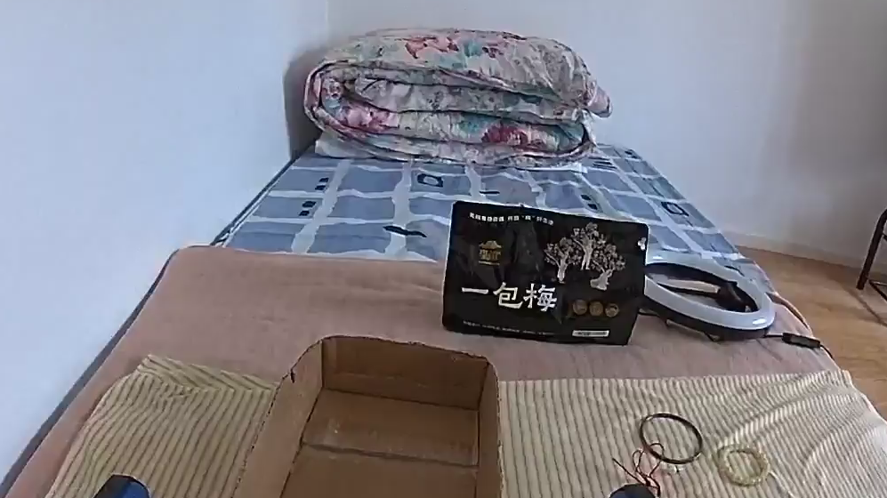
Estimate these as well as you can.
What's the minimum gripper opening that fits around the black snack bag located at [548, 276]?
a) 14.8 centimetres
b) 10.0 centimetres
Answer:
a) 14.8 centimetres
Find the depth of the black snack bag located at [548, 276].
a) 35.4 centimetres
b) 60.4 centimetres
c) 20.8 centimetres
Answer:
b) 60.4 centimetres
